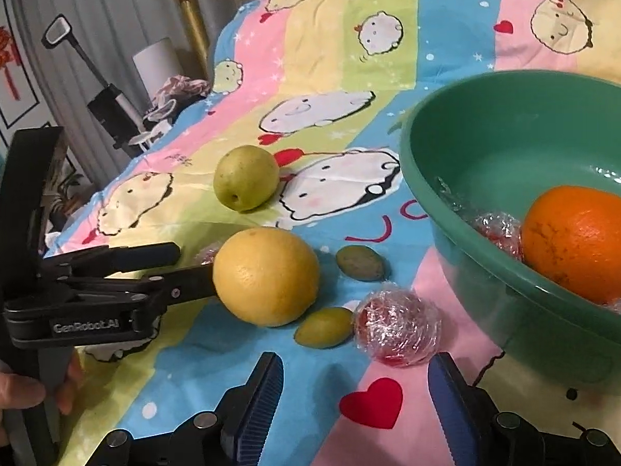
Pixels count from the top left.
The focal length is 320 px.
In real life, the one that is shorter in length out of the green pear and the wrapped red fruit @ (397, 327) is the wrapped red fruit.
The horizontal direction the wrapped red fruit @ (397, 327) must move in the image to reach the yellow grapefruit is left.
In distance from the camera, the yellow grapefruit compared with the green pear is closer.
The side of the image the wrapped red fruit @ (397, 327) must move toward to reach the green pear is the left.
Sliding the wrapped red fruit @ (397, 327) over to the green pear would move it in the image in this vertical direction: up.
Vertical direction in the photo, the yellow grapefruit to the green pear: up.
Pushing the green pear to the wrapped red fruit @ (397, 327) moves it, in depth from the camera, closer
